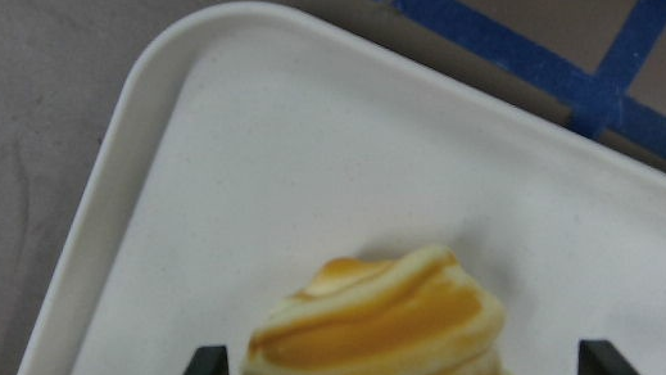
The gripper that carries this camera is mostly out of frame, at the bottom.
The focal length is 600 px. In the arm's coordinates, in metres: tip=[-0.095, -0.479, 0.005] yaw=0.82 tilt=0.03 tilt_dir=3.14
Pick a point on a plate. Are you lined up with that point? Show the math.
Plate: pixel (273, 145)
Where the gripper would land: (399, 357)
Offset right in the picture ≈ -0.032 m
Offset up in the picture ≈ 0.058 m
Picture right, in the arm's axes = (cos(yaw), sin(yaw)) = (cos(0.82), sin(0.82)) = (0.682, 0.731)
Picture up, in the arm's axes = (-sin(yaw), cos(yaw)) = (-0.731, 0.682)
Move = offset right × picture right + offset up × picture up = -0.032 × (0.682, 0.731) + 0.058 × (-0.731, 0.682) = (-0.064, 0.016) m
New position = tip + move = (-0.095, -0.479) + (-0.064, 0.016) = (-0.159, -0.463) m
Distance to move = √((-0.064)² + 0.016²) = 0.066 m
Lined up (within 0.02 m)? 0.066 ≥ 0.02, so no
